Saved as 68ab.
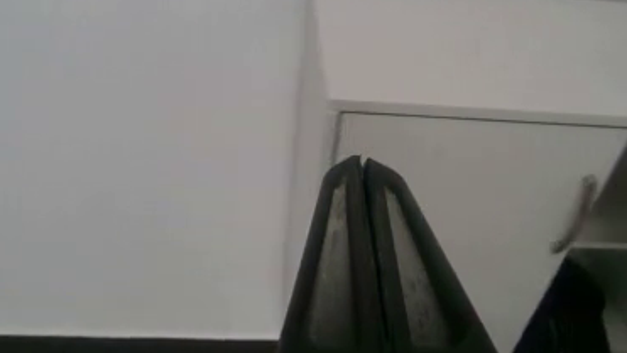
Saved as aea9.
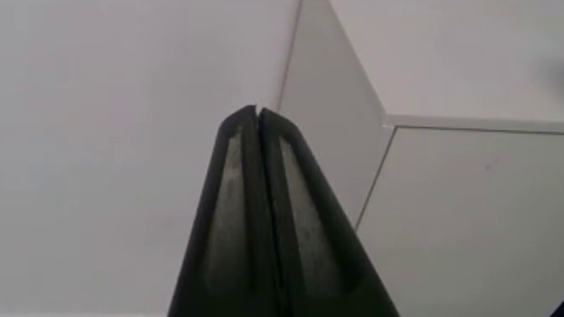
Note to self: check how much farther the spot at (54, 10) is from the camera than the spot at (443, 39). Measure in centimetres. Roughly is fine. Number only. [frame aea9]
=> 10
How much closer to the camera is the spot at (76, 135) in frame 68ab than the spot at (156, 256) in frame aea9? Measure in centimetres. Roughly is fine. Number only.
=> 12
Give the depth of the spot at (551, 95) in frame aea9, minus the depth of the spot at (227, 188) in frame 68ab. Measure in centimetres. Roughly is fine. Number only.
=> -40
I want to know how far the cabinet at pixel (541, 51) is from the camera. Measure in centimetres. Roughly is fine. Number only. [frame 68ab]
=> 52
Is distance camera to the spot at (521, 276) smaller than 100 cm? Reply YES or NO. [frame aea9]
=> YES
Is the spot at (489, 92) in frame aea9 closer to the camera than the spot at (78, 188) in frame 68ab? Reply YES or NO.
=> YES
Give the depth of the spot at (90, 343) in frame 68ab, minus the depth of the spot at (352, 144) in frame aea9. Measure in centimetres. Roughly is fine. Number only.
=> 61
